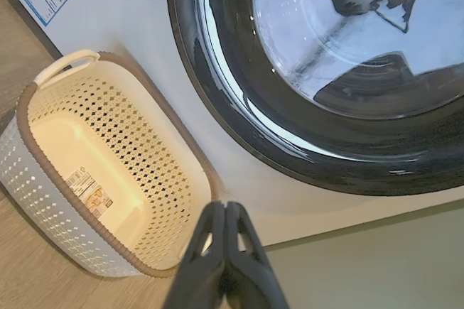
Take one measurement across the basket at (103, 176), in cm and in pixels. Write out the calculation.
Real span ≈ 25.0 cm
Edge pixels: (46, 234), (171, 109)
Apparent span = √((171 - 46)² + (234 - 109)²) = 177 px
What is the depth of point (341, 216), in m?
0.542
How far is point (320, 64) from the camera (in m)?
0.438
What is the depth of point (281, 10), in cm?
42.6
